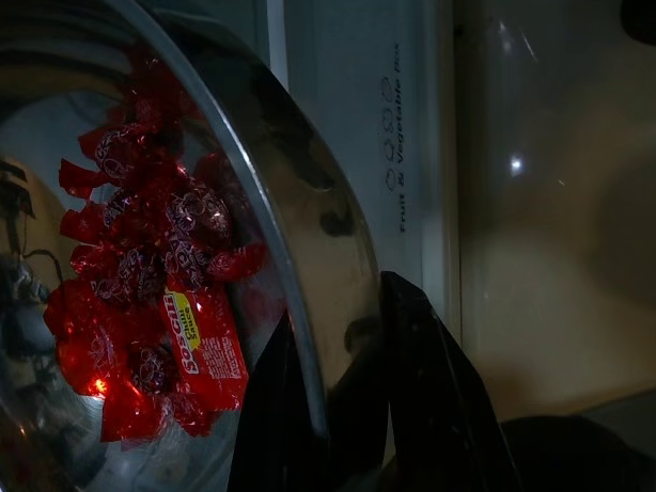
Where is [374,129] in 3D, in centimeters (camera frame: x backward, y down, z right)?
(-39.6, -10.6, 4.2)

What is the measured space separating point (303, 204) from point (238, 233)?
0.062 metres

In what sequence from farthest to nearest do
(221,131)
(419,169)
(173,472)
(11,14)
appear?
(419,169), (173,472), (11,14), (221,131)

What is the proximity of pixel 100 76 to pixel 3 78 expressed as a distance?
35mm

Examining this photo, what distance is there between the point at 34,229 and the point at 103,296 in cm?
4.2

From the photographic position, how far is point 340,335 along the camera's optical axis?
0.233 feet

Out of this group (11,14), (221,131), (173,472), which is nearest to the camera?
(221,131)

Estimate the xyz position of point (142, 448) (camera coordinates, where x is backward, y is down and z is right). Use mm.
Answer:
(-163, 76, -70)

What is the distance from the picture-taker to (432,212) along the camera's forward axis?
48.9 centimetres

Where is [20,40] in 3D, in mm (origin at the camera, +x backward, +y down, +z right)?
(-121, -57, -85)

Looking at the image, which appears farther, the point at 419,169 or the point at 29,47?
the point at 419,169

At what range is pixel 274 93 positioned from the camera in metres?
0.078

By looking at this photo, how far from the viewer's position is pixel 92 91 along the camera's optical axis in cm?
13.2

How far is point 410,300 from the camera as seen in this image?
0.081 m

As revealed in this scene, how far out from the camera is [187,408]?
0.495 feet

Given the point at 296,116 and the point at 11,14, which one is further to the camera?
the point at 11,14

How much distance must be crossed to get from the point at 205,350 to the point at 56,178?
83mm

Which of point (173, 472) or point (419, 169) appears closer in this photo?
point (173, 472)

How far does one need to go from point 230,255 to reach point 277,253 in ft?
0.223

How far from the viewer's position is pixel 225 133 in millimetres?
64

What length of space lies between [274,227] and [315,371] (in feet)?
0.075

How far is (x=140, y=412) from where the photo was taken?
0.158 metres

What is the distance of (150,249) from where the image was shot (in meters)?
0.139
